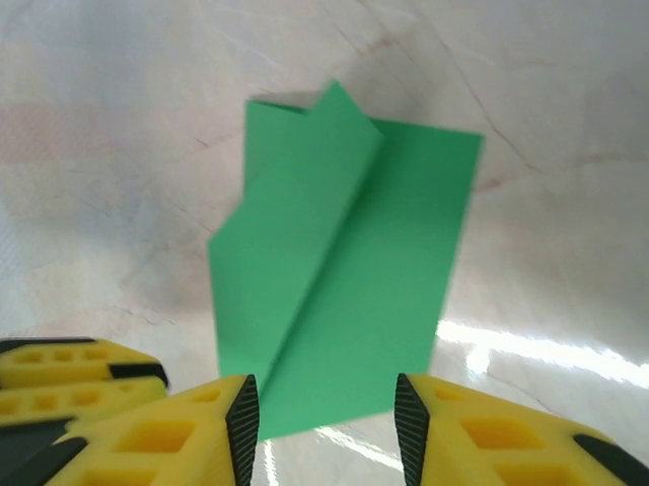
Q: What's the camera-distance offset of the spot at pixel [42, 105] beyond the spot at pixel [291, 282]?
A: 4.9 in.
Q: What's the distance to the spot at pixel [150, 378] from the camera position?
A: Depth: 6.4 in.
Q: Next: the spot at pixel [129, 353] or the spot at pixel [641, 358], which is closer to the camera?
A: The nearer one is the spot at pixel [641, 358].
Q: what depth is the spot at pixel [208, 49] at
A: The depth is 6.6 in.
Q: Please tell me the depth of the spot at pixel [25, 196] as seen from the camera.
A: Estimated at 13.3 in.
